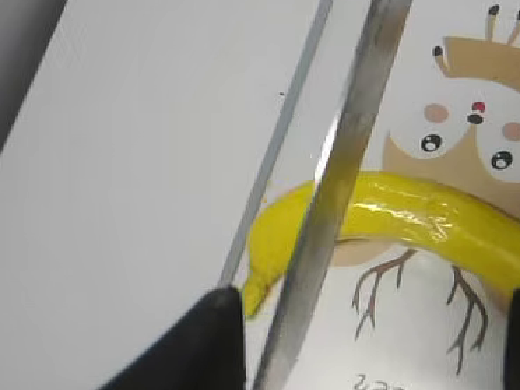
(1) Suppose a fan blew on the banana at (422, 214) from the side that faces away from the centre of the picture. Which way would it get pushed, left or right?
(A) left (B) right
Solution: A
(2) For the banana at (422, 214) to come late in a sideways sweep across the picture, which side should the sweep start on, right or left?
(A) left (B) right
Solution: A
